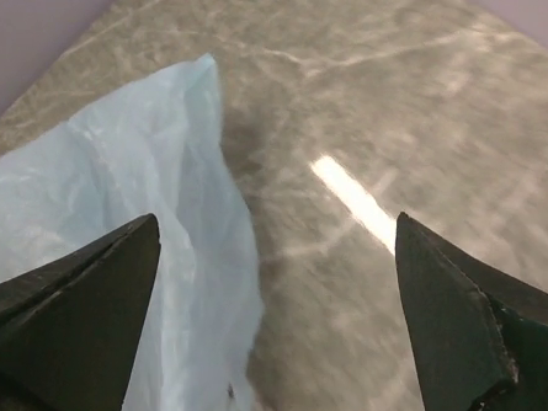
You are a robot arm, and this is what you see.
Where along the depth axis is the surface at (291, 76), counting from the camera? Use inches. 19.8
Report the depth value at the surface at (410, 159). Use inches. 16.9
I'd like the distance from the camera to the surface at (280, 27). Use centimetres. 52.7
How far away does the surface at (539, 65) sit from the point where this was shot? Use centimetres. 40.2
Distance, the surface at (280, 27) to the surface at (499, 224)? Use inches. 12.2
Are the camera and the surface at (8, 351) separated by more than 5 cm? yes
